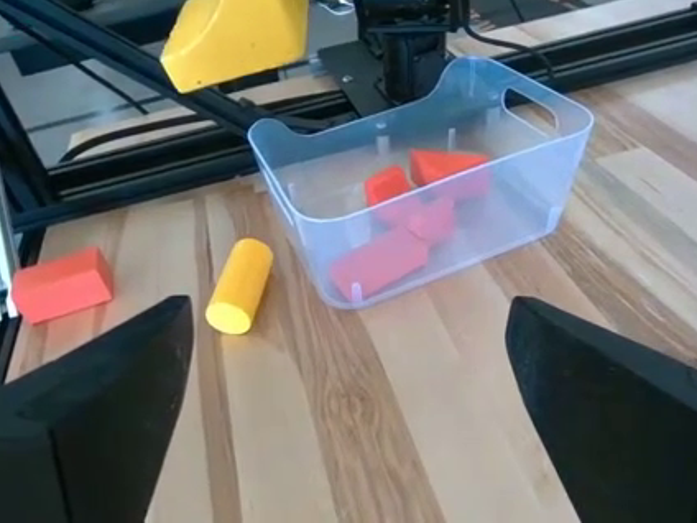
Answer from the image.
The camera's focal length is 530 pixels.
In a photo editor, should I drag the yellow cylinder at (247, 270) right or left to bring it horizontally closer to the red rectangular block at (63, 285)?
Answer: Left.
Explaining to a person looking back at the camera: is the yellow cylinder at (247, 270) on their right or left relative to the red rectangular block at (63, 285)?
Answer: Left.
